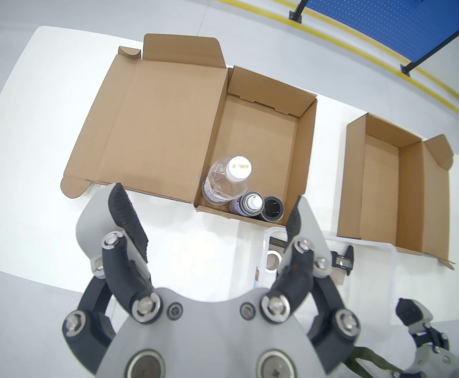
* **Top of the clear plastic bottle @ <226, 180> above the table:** 7.3 inches
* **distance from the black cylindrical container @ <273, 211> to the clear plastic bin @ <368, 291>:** 14.5 inches
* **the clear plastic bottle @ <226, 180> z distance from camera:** 9.7 inches
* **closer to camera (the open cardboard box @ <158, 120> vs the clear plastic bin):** The open cardboard box
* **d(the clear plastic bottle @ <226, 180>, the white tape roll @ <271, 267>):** 10.2 inches
